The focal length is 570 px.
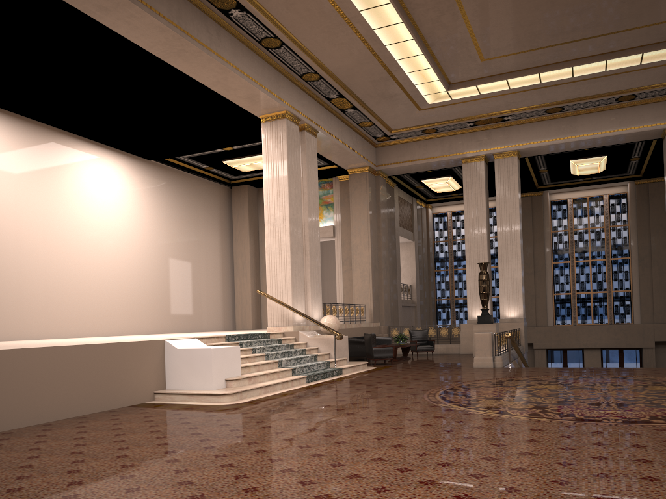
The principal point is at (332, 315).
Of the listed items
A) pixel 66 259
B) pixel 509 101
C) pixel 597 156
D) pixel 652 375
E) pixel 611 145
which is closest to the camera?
pixel 652 375

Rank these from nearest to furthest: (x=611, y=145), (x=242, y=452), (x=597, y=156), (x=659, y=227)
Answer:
(x=242, y=452) → (x=611, y=145) → (x=597, y=156) → (x=659, y=227)

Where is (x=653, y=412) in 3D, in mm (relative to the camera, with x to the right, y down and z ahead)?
(3714, 1132, 6631)

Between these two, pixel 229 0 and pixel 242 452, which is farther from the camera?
pixel 229 0

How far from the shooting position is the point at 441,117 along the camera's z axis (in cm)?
1749

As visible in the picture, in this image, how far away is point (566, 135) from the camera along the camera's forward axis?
17.2m

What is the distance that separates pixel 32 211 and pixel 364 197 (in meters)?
10.0

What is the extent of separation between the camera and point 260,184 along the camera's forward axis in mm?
21274

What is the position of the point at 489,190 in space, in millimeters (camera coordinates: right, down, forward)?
(6419, -5115, 23515)

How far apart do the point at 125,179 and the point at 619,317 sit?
19.4 metres

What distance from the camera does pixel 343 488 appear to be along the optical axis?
13.2 ft

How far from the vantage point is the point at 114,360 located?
8.40 metres

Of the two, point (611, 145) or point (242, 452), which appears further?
point (611, 145)

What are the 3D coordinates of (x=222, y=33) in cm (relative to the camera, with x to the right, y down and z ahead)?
(-220, -562, 1142)

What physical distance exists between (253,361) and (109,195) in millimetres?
8236

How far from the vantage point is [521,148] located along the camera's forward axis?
699 inches

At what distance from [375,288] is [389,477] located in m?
15.5

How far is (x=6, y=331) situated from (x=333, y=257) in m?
17.5

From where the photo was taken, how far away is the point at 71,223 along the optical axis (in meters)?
14.9

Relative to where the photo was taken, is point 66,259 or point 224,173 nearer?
point 66,259

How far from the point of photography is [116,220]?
16397 millimetres

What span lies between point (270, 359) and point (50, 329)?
6.40m

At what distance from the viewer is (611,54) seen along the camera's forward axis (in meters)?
13.8
